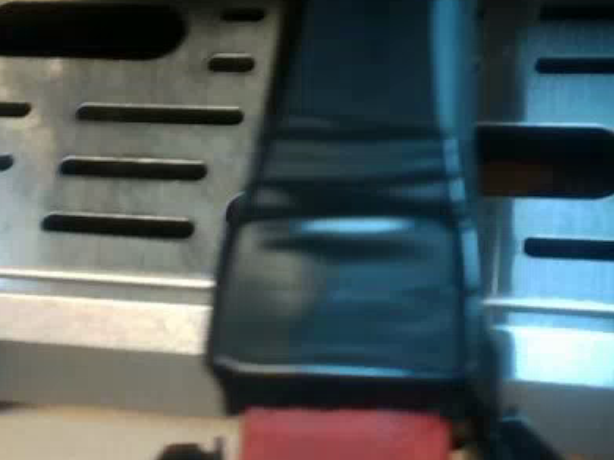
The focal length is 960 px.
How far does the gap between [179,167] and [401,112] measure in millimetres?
131

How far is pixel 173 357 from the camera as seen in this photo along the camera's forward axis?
0.686ft

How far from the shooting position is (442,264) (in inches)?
3.56

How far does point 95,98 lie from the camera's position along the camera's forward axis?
0.792 feet

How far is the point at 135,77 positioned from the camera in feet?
0.794

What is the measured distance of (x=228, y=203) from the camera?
21.9 cm

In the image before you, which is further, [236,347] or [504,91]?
[504,91]

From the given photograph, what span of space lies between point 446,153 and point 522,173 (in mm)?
119

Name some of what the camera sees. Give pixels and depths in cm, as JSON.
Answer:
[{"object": "dark handle", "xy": [355, 203], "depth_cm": 9.6}, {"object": "tray", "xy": [47, 281], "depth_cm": 21.7}]

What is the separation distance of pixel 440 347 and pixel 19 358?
0.156 metres

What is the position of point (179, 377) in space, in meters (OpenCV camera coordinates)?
(-0.029, 0.033, 0.215)

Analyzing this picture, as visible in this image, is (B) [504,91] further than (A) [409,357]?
Yes

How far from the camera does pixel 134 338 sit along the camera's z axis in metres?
0.210

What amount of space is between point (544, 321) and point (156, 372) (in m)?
0.086

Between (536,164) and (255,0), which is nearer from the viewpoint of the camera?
(536,164)

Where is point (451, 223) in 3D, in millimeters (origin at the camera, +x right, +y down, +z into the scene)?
(14, -1, 94)

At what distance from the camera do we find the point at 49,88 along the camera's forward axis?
0.245m

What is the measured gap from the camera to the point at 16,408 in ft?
0.870
